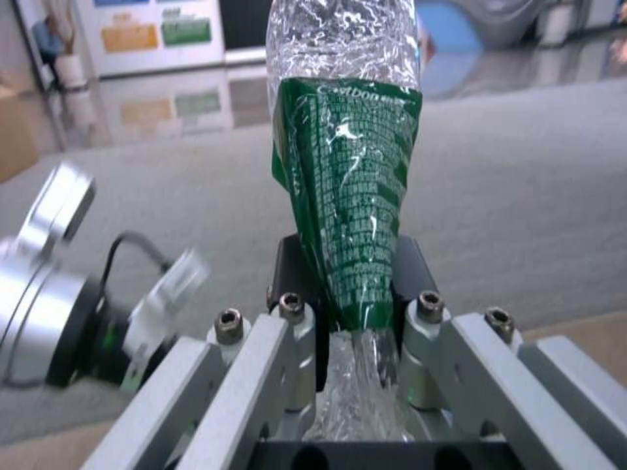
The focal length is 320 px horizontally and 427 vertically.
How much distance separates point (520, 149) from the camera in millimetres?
1885

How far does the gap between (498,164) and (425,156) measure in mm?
386

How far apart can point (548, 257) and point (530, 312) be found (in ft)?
0.93

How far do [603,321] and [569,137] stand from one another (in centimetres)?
159.0

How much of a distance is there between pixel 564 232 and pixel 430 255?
51.7 cm

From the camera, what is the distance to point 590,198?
4.402 feet

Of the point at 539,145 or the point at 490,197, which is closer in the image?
the point at 490,197

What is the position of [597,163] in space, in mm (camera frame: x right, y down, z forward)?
(1450, -276, 1623)

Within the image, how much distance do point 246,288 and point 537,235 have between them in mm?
1044

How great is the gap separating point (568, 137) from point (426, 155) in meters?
0.94

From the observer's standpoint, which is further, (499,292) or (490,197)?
(490,197)

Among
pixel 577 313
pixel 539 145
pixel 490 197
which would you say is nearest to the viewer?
pixel 577 313

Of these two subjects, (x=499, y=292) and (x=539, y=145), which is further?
(x=539, y=145)

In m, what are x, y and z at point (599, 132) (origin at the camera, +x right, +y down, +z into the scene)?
(1.810, -0.492, 2.013)

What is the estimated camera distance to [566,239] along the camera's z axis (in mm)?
1114

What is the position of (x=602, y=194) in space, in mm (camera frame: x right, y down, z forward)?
(1229, -129, 1354)

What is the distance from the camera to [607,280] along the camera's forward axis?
0.94 metres

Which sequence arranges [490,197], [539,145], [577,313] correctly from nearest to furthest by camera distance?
[577,313], [490,197], [539,145]

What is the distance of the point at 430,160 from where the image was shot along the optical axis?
6.016 ft

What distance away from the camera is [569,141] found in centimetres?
192.5

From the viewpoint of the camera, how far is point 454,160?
1809 millimetres

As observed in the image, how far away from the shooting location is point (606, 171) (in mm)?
1543

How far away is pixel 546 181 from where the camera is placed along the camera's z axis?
150.3 cm
